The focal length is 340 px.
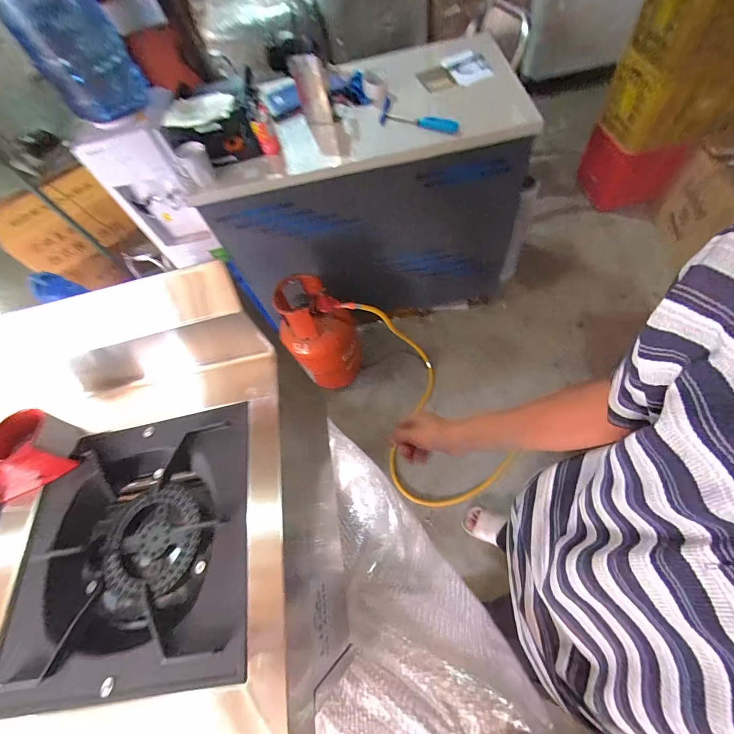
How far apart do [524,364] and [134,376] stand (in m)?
1.615

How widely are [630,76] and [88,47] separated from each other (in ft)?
6.256

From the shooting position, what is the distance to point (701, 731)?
0.228 metres

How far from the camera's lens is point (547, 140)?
5.914 feet

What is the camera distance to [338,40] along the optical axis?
167.1 cm

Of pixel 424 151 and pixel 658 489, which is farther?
pixel 424 151

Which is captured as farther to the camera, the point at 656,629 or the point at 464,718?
the point at 464,718

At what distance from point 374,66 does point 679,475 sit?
1533 millimetres

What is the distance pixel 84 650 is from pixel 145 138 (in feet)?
4.752

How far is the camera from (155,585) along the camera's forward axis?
1.372 ft

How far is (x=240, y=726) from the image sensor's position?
0.333m

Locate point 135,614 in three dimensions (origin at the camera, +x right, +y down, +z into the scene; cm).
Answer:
(-27.2, 29.0, 39.9)

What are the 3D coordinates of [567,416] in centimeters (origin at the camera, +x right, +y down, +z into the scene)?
(28.3, 6.9, 48.2)

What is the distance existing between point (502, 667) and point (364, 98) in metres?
1.588

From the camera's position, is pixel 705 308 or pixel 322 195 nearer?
pixel 705 308

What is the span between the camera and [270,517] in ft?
1.359

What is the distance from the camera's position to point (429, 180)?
1.141 metres

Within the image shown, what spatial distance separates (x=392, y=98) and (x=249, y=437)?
1250 mm

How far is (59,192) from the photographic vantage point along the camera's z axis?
6.685 ft

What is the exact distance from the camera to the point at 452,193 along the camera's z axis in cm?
124.2

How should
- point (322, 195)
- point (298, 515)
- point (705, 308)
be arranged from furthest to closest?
1. point (322, 195)
2. point (298, 515)
3. point (705, 308)

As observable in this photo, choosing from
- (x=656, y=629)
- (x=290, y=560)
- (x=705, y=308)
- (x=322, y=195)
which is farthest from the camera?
(x=322, y=195)

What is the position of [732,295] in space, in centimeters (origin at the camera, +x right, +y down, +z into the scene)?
(23.0, -4.5, 21.5)
